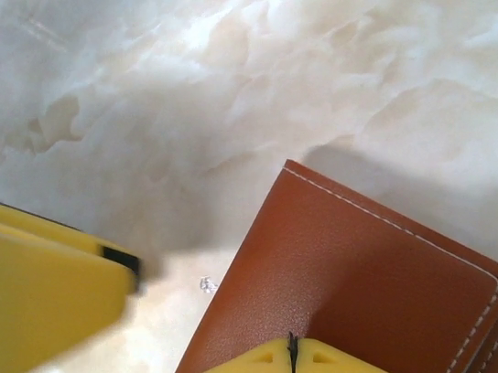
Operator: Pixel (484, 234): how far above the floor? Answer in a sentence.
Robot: Pixel (484, 234) is 0.0 centimeters above the floor.
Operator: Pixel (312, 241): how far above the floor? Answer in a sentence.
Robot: Pixel (312, 241) is 1.7 centimeters above the floor.
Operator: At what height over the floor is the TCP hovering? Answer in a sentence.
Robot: The tool tip's height over the floor is 2.3 centimeters.
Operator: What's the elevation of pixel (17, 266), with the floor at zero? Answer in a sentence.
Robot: Relative to the floor, the height of pixel (17, 266) is 6.8 centimeters.
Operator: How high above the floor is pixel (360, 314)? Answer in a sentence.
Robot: Measured up from the floor, pixel (360, 314) is at 1.7 centimeters.
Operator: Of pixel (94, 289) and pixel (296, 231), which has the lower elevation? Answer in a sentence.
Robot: The one that's lower is pixel (296, 231).
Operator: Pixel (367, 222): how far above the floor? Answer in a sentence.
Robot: Pixel (367, 222) is 1.7 centimeters above the floor.
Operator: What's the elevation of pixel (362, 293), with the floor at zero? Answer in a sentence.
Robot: Pixel (362, 293) is 1.7 centimeters above the floor.
